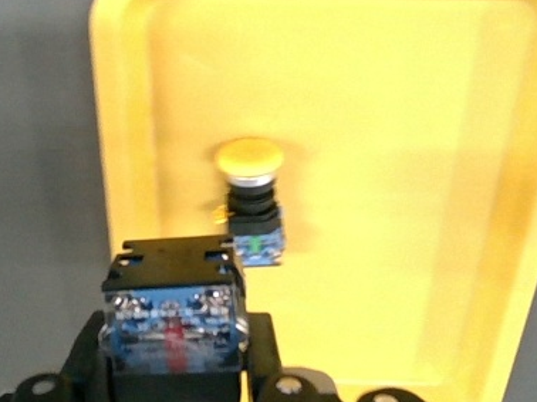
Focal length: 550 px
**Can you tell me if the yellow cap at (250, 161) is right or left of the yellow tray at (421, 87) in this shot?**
Left

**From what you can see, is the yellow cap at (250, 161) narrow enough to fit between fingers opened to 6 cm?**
Yes

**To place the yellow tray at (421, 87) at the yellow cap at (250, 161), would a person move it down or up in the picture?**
Down

